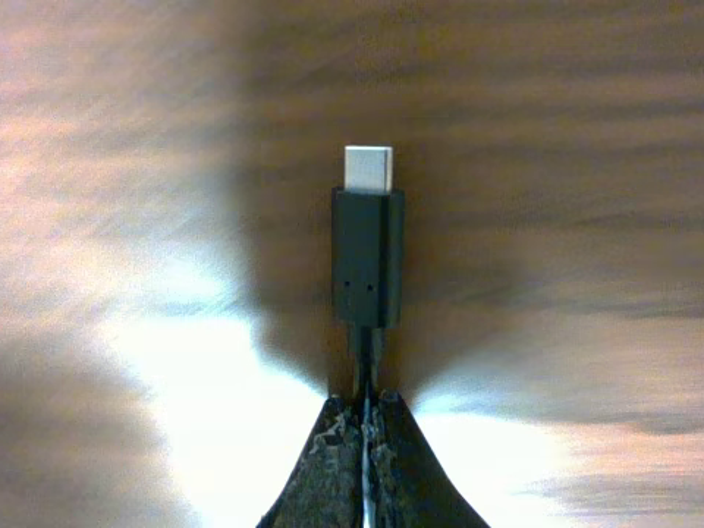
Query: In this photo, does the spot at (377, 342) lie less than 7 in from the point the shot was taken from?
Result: yes
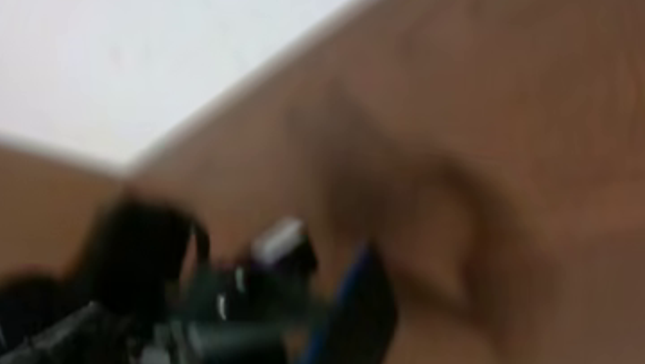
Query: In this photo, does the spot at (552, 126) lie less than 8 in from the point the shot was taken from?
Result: no
